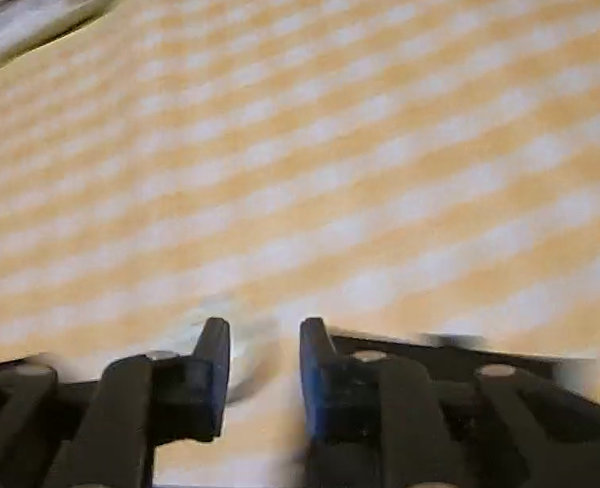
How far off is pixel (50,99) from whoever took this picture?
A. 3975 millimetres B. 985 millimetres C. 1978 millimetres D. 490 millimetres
D.

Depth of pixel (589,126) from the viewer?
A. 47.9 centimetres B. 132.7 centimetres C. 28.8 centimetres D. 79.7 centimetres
C.

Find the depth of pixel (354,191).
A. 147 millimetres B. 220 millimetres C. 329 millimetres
C.

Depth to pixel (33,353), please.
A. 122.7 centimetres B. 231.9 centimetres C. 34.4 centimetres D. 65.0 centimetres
C.

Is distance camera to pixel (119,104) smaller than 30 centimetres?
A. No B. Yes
A.

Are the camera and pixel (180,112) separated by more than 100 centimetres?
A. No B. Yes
A.

